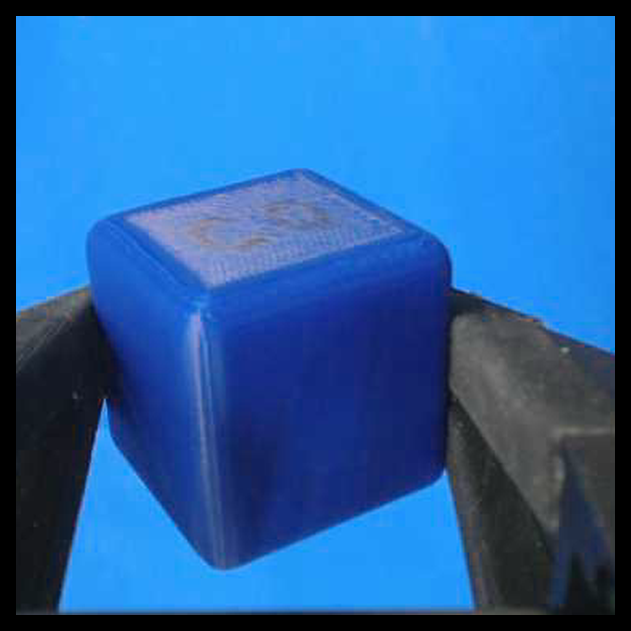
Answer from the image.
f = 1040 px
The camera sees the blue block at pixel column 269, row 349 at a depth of 0.12 meters.
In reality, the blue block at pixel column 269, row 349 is 0.05 meters wide.
